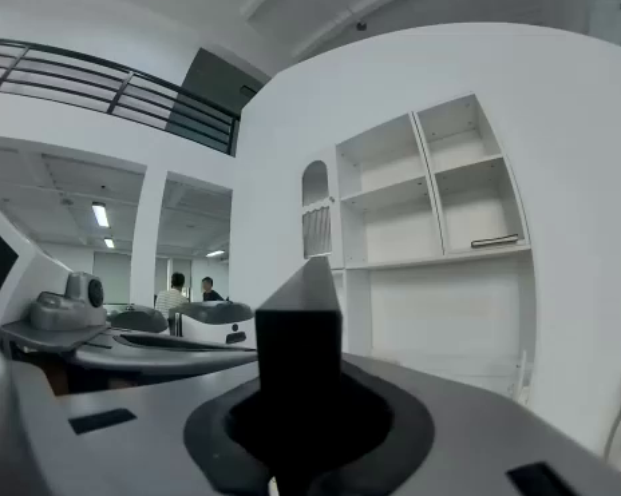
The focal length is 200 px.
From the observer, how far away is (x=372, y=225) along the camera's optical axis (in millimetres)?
1059

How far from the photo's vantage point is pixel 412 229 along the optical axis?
3.007 ft

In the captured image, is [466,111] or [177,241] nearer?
[466,111]

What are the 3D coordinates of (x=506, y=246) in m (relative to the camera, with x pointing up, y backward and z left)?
(0.006, -0.473, -0.607)

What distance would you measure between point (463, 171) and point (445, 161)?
259 mm

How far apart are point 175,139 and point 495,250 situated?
267.8 centimetres

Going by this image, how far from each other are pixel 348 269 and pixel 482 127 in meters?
0.862

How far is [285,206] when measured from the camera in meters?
1.571

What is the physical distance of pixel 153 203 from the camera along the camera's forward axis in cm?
161.1

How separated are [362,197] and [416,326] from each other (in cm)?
66.3

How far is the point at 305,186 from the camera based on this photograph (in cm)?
108.3

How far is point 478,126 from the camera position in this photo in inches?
26.24

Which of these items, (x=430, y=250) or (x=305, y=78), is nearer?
(x=430, y=250)

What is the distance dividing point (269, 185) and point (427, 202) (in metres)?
1.323

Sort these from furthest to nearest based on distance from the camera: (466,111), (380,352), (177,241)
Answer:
(177,241) > (380,352) > (466,111)

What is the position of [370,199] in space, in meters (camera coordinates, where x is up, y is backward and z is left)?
(0.229, -0.917, -0.281)

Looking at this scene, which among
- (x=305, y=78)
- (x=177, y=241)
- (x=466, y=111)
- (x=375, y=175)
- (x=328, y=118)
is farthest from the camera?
(x=177, y=241)

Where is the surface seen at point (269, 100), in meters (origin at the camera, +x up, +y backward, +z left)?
(1.709, -2.031, 0.484)

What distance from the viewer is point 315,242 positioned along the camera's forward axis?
3.258 feet

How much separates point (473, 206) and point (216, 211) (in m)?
3.346

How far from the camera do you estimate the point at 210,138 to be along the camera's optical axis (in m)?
2.358

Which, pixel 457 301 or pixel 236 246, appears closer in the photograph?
pixel 457 301

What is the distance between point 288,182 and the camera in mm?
1586
